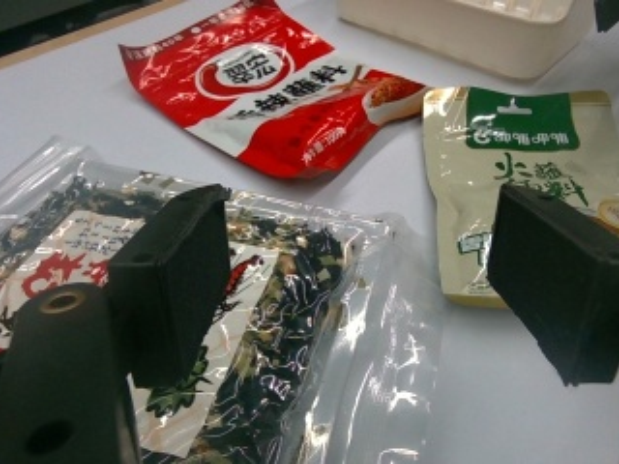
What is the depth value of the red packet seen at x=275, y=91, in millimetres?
329 millimetres
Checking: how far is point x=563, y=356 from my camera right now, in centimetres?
8 centimetres
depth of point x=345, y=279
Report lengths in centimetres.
20 centimetres
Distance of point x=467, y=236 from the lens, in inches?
9 inches
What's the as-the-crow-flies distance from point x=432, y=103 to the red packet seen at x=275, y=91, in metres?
0.12 metres
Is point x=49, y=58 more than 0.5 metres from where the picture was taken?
nope
